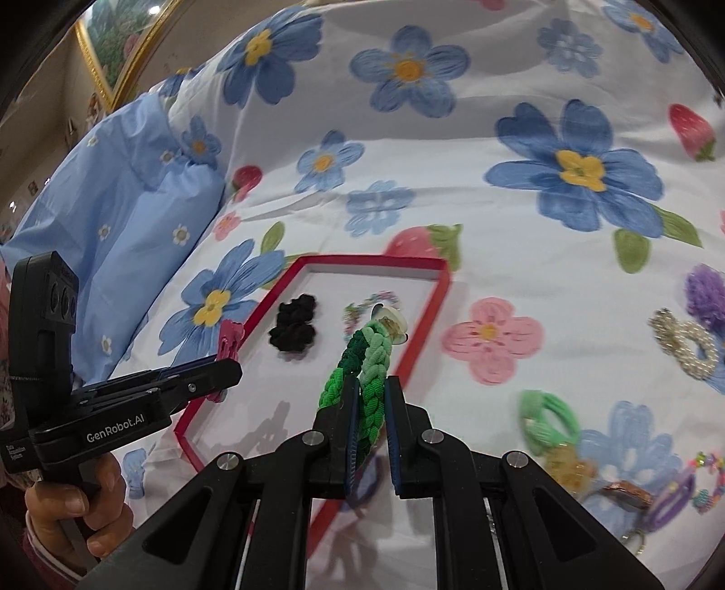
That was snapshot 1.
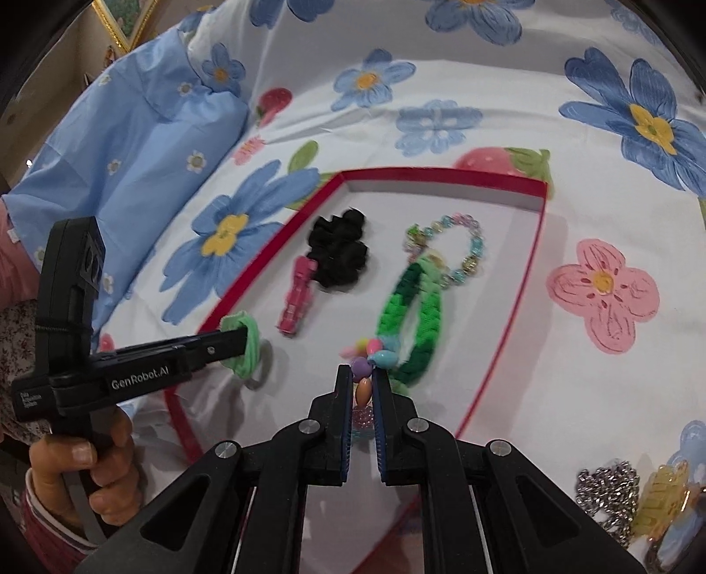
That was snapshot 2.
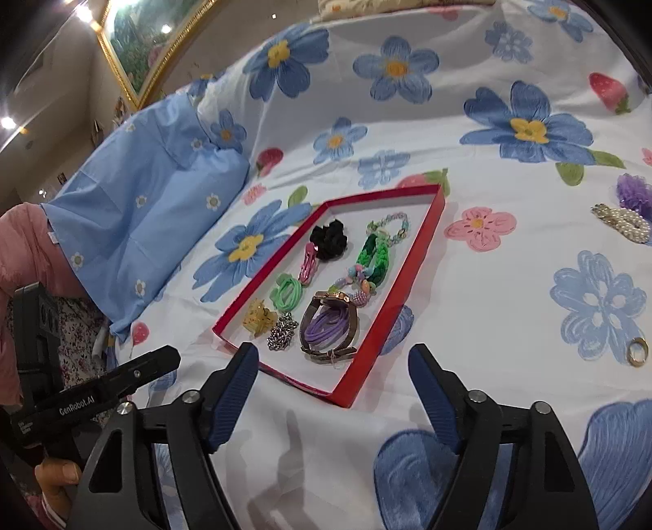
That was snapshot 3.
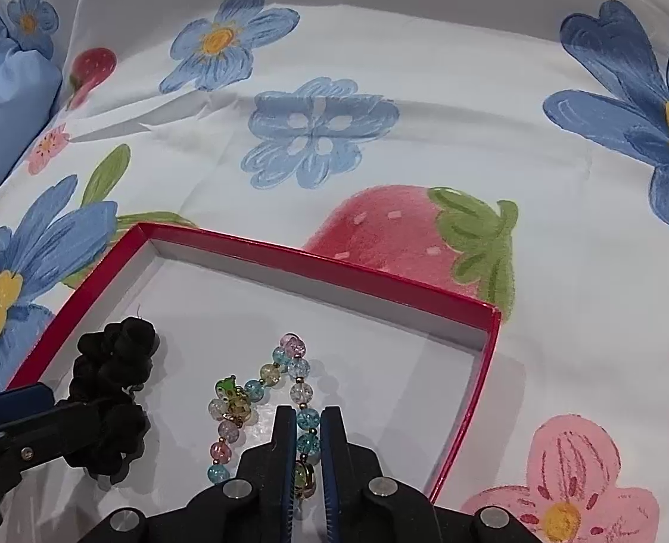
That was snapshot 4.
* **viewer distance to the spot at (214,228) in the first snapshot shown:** 56.9 cm.
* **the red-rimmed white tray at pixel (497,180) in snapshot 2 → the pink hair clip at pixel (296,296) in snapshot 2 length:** 18.0 cm.
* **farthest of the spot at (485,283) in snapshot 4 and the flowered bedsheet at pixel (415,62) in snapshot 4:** The flowered bedsheet at pixel (415,62) in snapshot 4.
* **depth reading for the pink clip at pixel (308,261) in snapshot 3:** 32.5 cm.
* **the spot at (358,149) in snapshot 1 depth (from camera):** 42.5 cm.
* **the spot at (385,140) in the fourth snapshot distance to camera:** 21.8 cm.
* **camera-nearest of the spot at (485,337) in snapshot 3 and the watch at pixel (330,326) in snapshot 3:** The spot at (485,337) in snapshot 3.
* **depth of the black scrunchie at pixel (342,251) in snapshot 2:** 20.1 cm.
